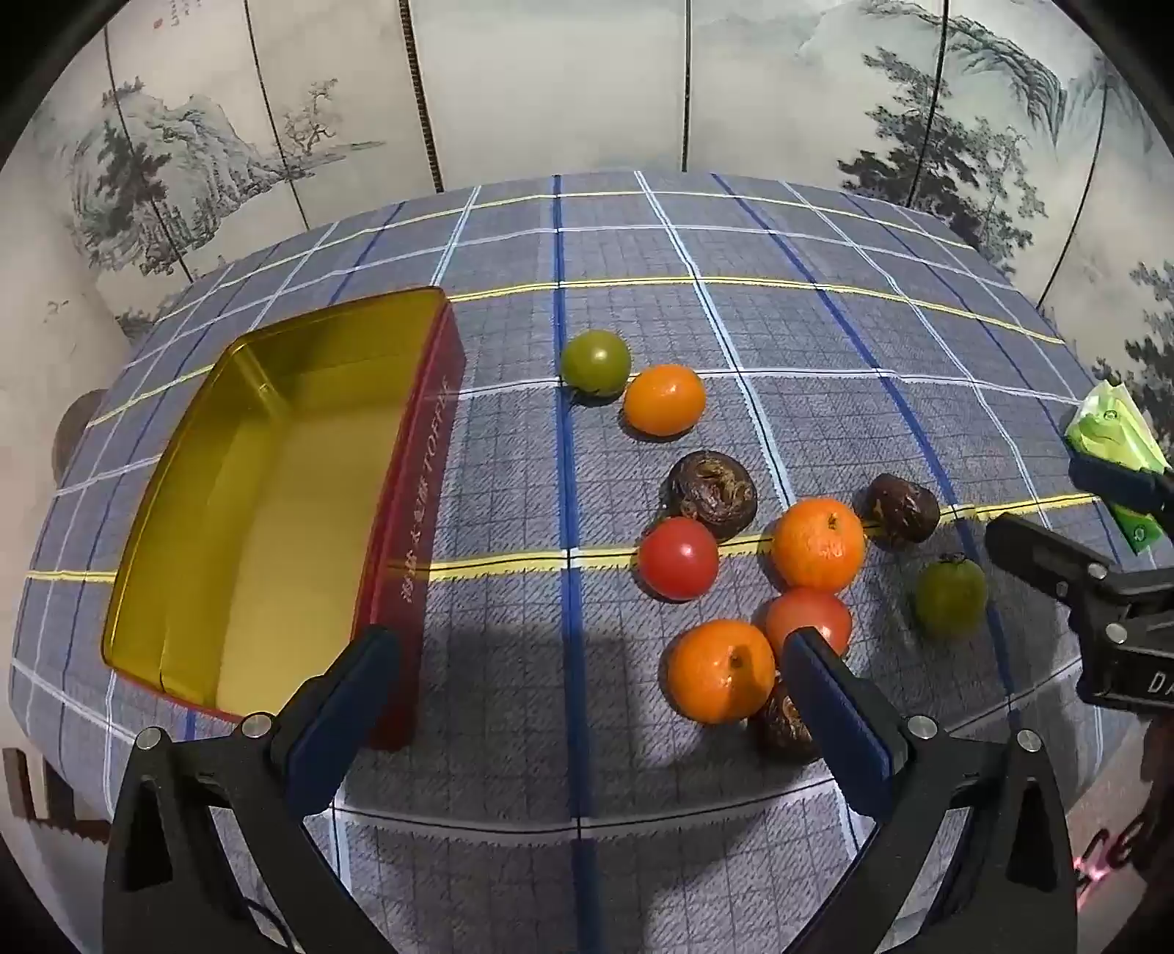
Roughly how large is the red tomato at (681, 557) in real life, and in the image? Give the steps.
Physical size ≈ 3.0 cm
Opposite edges: (651, 588), (709, 530)
Size in the image = sqrt((709 - 651)^2 + (588 - 530)^2) = 82 px
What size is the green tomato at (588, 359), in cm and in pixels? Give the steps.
Physical size ≈ 3.5 cm
Opposite edges: (563, 352), (629, 371)
Size in the image = sqrt((629 - 563)^2 + (371 - 352)^2) = 69 px
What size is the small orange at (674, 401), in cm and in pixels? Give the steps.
Physical size ≈ 3.9 cm
Opposite edges: (624, 401), (705, 401)
Size in the image = 705 - 624 = 81 px
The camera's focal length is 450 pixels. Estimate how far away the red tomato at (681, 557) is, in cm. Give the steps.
Depth = focal length * physical size / size in the image = 450 * 3.0 / 82 = 16.5 cm
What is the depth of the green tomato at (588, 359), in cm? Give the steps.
Depth = focal length * physical size / size in the image = 450 * 3.5 / 69 = 22.8 cm
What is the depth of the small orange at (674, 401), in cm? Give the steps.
Depth = focal length * physical size / size in the image = 450 * 3.9 / 81 = 21.7 cm
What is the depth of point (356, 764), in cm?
14.0
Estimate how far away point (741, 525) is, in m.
0.178
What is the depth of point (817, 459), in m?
0.211
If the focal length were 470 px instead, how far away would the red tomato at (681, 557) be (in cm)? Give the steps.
Depth = focal length * physical size / size in the image = 470 * 3.0 / 82 = 17.2 cm
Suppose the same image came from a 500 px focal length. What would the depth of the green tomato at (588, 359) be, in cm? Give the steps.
Depth = focal length * physical size / size in the image = 500 * 3.5 / 69 = 25.4 cm
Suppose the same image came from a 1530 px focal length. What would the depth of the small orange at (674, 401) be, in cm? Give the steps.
Depth = focal length * physical size / size in the image = 1530 * 3.9 / 81 = 73.7 cm
